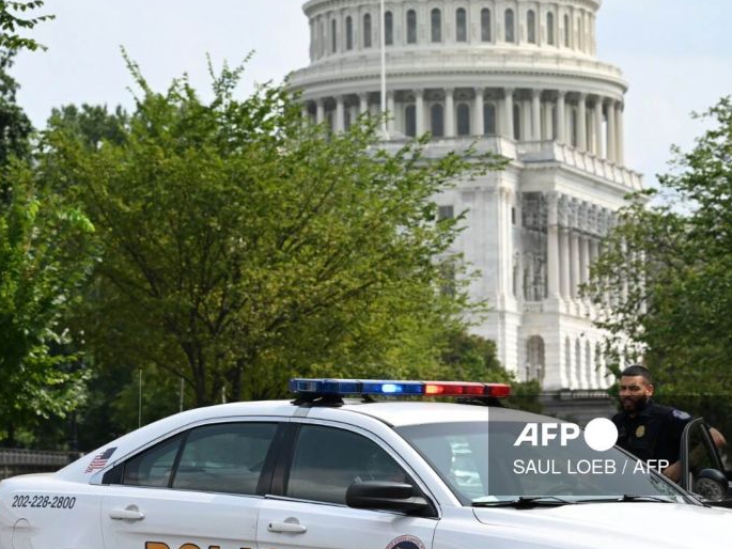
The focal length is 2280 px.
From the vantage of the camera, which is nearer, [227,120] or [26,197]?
[26,197]

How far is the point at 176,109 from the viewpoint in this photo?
42.0m

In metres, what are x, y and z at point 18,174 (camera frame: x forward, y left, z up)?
(40.48, 6.15, 1.77)

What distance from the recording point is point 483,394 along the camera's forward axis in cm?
1131

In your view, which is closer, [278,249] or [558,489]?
[558,489]

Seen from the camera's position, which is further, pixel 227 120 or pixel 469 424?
pixel 227 120

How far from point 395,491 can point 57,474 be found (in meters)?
2.55

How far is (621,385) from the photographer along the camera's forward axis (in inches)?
526

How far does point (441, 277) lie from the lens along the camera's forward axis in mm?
47820

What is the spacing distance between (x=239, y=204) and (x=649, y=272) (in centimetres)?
2916

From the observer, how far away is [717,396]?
209 feet

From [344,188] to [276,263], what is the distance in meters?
3.30

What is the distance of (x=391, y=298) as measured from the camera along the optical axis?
138 ft

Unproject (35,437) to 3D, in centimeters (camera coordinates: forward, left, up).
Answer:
(7588, 1096, -541)

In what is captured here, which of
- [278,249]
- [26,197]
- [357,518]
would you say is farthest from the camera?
[278,249]

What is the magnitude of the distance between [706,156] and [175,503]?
48351 mm

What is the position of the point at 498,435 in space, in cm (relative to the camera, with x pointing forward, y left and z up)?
(1055, -61, -75)

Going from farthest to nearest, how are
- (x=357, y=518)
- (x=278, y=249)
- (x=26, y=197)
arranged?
(x=278, y=249)
(x=26, y=197)
(x=357, y=518)

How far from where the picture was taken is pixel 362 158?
46.2 metres

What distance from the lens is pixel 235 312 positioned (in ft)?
132

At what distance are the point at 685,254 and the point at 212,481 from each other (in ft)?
163

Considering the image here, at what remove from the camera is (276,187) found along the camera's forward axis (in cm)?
3965

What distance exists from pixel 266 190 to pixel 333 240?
6.29ft
